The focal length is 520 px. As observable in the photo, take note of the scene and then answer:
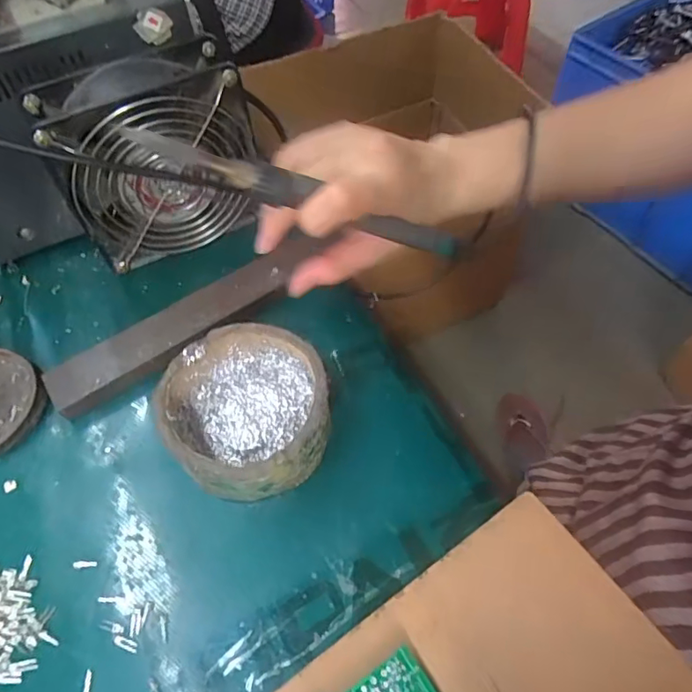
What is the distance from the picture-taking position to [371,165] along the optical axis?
27.3 cm

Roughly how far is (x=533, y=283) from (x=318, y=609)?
1008 millimetres

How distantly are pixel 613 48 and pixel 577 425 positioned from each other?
773mm

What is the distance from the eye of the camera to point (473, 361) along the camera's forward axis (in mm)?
1104

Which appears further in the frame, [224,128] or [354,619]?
[224,128]

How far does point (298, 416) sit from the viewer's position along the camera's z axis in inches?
11.82

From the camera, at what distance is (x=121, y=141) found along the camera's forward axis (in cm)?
29.8

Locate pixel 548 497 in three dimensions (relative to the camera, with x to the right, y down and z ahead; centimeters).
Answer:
(16.4, 12.3, 42.5)

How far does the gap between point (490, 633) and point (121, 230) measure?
31.7 centimetres

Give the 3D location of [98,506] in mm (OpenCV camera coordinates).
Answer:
(-135, 88, 285)

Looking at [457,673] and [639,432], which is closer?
[457,673]

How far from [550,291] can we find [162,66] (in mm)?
1004

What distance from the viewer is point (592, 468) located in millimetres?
416

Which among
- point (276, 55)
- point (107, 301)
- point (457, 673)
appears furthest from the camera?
point (276, 55)

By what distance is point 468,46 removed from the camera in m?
0.796

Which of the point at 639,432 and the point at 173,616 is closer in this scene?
the point at 173,616

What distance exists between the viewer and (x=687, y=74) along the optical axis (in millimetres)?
336

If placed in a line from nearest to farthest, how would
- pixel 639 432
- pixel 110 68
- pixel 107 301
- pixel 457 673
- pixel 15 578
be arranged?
pixel 457 673
pixel 15 578
pixel 110 68
pixel 107 301
pixel 639 432

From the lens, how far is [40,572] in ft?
0.876

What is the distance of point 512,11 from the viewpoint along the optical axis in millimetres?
1345

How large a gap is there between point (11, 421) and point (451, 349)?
89.5cm

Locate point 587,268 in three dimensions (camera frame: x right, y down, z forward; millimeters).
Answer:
(522, -166, 1131)

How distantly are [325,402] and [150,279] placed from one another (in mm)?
178
